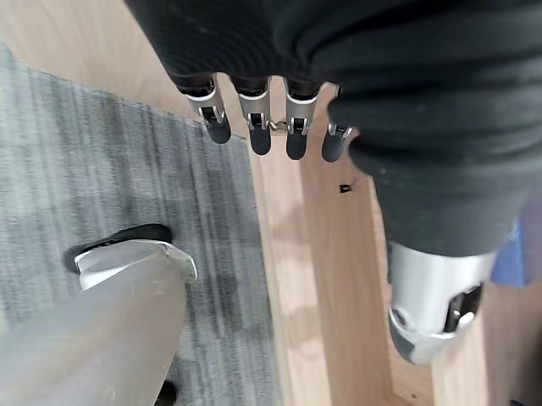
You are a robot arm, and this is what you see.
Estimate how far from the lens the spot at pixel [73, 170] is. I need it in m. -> 0.529
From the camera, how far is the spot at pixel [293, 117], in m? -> 0.160
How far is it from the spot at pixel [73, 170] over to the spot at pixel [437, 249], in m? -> 0.649
